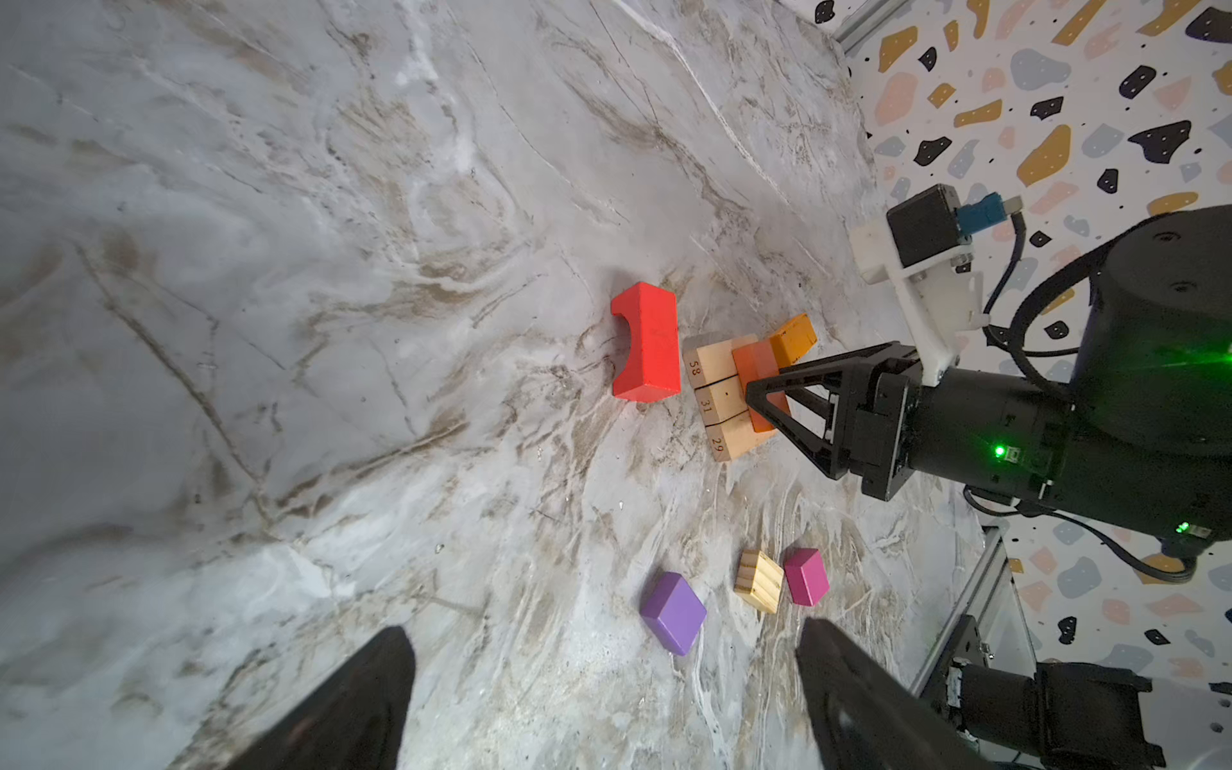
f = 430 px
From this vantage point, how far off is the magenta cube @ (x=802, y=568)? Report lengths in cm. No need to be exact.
33 centimetres.

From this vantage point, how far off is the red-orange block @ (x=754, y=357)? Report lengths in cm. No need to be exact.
31 centimetres.

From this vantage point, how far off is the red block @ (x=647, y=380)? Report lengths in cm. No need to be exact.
25 centimetres.

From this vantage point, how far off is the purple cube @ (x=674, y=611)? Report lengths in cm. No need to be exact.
25 centimetres.

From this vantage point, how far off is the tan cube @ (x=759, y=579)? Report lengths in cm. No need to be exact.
29 centimetres.

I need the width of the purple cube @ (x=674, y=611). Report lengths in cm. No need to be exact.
roughly 3 centimetres

